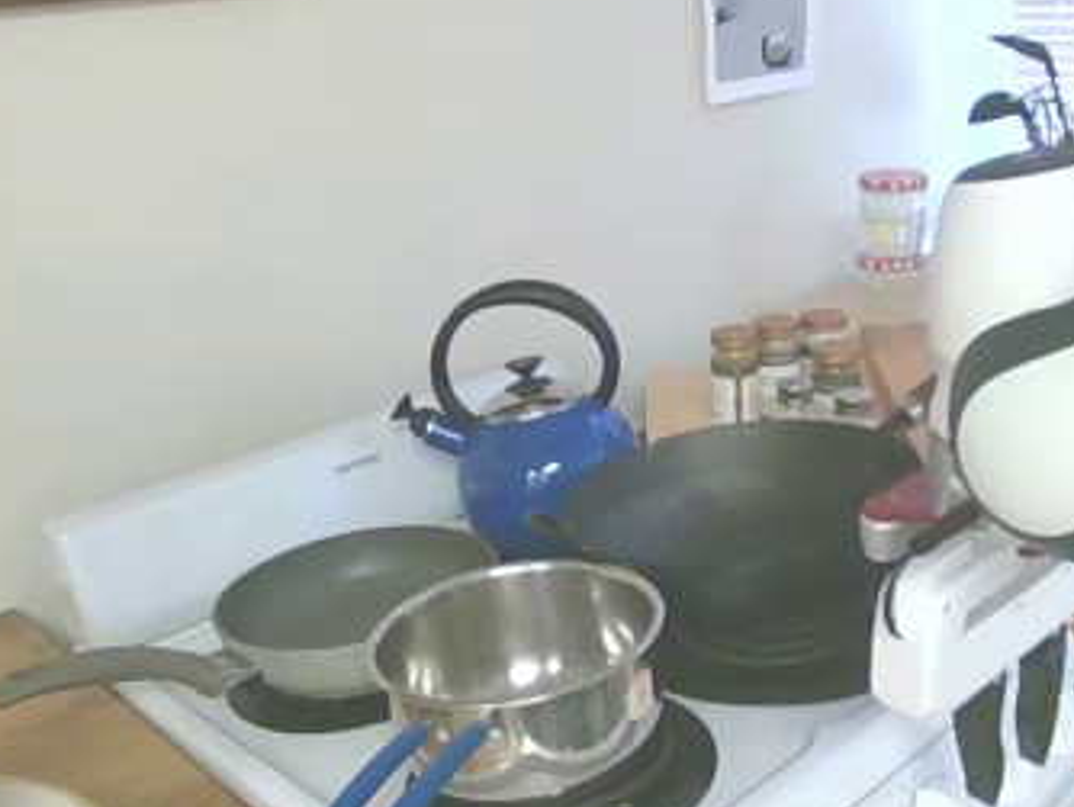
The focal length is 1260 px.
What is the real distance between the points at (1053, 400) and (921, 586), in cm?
16.0
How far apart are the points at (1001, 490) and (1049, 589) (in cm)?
19.8
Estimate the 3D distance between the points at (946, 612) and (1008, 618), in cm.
5.8
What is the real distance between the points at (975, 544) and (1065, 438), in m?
0.17
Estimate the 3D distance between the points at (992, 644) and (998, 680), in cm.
3.8
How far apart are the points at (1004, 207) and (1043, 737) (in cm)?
32.1
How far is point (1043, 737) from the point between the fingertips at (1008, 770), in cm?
2.7
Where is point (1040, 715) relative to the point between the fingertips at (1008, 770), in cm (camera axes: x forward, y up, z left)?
-0.7, 3.2, -1.6
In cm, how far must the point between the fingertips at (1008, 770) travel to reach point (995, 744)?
5.2
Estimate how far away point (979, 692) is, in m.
0.65
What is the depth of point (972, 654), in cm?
61.7
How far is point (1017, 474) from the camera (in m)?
0.47
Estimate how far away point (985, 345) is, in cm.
48.2
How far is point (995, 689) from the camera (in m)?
0.66
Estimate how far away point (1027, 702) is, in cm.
71.1
